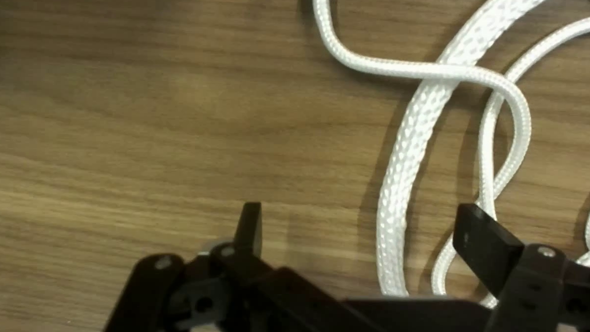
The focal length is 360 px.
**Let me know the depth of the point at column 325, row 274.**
20.1 cm.

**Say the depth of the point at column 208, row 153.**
18.2 cm.

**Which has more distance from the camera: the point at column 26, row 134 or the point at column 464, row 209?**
The point at column 26, row 134.

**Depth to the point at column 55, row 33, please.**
16.8 cm.

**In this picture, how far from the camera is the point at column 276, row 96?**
17.1 cm.

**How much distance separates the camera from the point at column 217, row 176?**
18.6 cm.

